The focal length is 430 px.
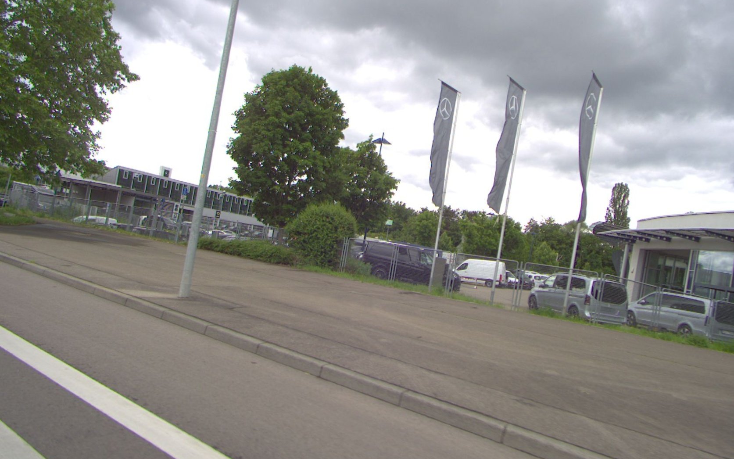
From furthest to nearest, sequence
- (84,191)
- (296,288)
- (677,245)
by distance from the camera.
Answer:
(84,191), (677,245), (296,288)

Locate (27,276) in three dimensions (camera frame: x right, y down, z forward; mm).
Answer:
(-6397, 853, 8472)

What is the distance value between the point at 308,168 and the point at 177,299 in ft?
48.5

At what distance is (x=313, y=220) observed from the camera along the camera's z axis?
1955 centimetres

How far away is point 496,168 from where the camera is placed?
1470cm

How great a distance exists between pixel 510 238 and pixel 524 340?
2052 inches

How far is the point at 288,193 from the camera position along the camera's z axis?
23.7 m

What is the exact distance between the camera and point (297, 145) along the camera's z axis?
2114cm

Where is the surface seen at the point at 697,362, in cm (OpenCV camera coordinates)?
(677, 262, 845)

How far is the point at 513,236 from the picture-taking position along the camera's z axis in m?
58.3

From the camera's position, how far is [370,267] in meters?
18.8

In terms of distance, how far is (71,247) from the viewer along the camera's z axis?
1370 cm

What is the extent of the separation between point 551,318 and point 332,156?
1580cm

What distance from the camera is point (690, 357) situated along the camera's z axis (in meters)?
8.94

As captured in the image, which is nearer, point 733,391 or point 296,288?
point 733,391

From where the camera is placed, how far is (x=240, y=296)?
28.1 feet

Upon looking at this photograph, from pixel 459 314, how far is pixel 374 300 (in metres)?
2.23

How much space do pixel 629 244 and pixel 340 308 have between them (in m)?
29.2

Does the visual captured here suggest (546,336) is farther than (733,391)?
Yes

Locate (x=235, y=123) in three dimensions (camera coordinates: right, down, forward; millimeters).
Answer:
(-6757, -5253, 22837)

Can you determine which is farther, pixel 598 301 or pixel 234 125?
pixel 234 125

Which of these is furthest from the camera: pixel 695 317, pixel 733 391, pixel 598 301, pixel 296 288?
pixel 695 317

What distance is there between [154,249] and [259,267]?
473 centimetres
